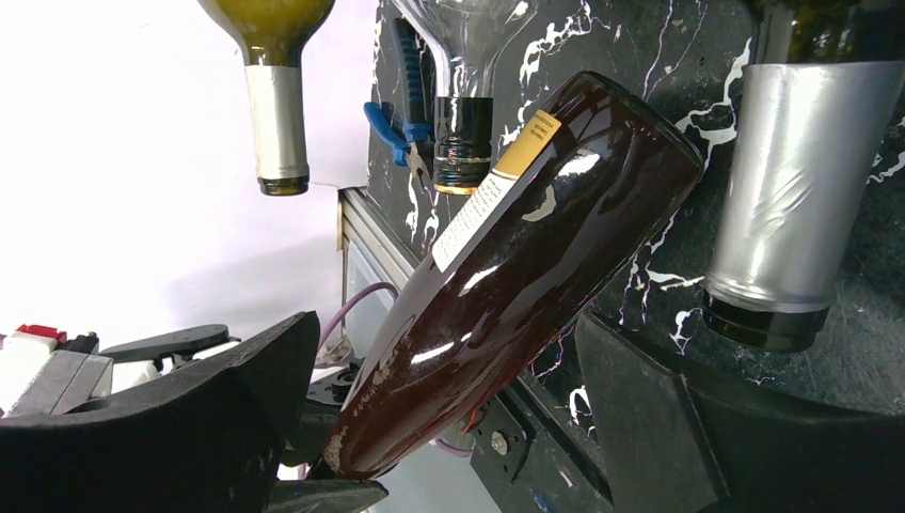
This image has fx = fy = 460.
From the wrist camera, does the bottle seen at (523, 268) show up left or right of the gripper?

right

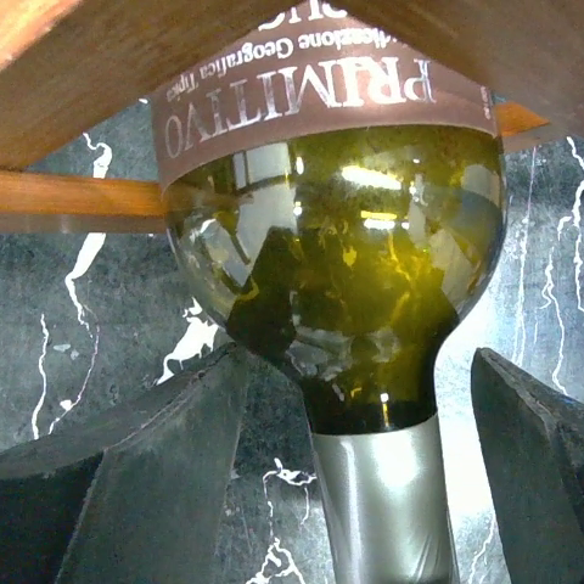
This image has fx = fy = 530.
From the wrist camera, does the wine rack seen at (5, 85) show up left or right of the gripper?

left

